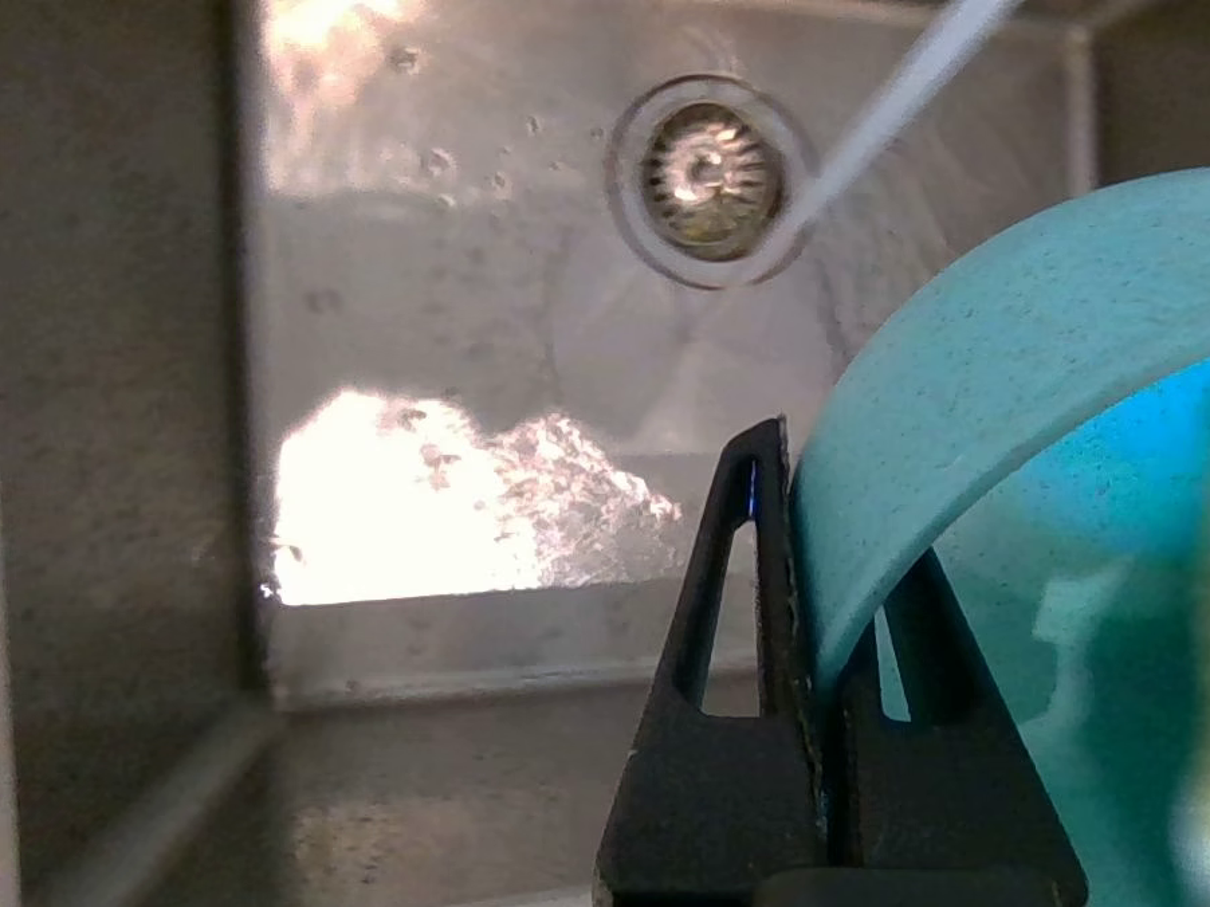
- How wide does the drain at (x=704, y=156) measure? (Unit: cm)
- 9.1 cm
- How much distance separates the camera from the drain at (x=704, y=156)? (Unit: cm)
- 43.7 cm
